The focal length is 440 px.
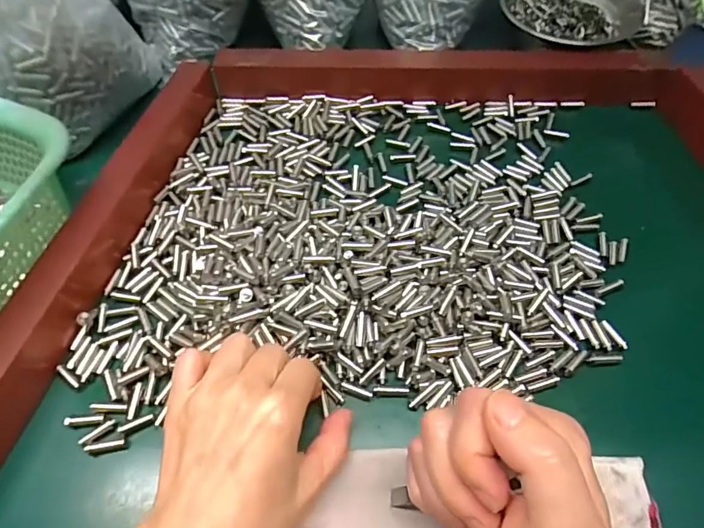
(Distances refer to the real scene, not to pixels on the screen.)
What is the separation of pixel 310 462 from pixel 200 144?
278 millimetres

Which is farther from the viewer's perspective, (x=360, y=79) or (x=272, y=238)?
(x=360, y=79)

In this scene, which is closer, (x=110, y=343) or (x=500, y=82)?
(x=110, y=343)

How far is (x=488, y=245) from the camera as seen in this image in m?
0.31

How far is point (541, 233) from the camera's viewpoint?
0.33 meters

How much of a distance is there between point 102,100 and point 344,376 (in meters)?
0.30

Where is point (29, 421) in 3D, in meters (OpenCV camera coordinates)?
(-0.189, 0.092, 0.258)

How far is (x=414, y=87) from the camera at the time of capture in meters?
0.41

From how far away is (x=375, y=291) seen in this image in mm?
278

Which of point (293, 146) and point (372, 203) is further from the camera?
point (293, 146)

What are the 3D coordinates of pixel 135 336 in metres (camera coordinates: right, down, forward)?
(-0.136, 0.045, 0.277)

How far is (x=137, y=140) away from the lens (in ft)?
1.10

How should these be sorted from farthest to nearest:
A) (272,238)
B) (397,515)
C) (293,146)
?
(293,146)
(272,238)
(397,515)

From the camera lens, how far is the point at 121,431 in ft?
0.82

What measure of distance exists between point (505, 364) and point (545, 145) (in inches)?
8.04

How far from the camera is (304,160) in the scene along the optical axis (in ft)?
1.19

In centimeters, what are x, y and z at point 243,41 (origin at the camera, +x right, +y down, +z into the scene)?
(-12.2, -24.9, 49.4)

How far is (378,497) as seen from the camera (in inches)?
9.19

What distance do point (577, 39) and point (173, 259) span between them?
1.293ft

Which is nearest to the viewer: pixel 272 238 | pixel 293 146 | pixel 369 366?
pixel 369 366

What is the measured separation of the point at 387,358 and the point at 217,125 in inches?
10.18

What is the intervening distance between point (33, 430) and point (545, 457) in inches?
10.73

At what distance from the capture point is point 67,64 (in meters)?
0.32
